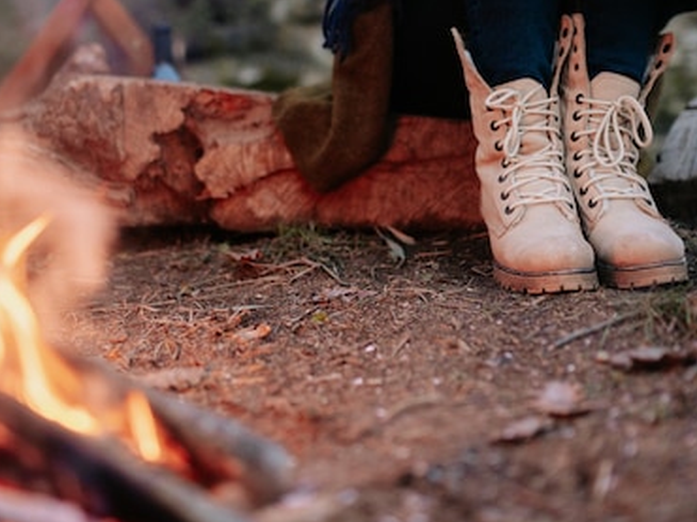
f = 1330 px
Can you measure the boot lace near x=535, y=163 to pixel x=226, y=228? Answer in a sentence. A straight line from the boot lace near x=535, y=163 to pixel x=226, y=228 would be 1.6 feet long.
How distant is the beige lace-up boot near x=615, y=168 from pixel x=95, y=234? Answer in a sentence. The Euclidean distance from pixel x=95, y=234 to the beige lace-up boot near x=615, y=168 measures 2.2 feet.
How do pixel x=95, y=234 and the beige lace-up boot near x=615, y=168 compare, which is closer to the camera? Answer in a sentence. Pixel x=95, y=234 and the beige lace-up boot near x=615, y=168 differ in depth, and the closer of them is the beige lace-up boot near x=615, y=168.
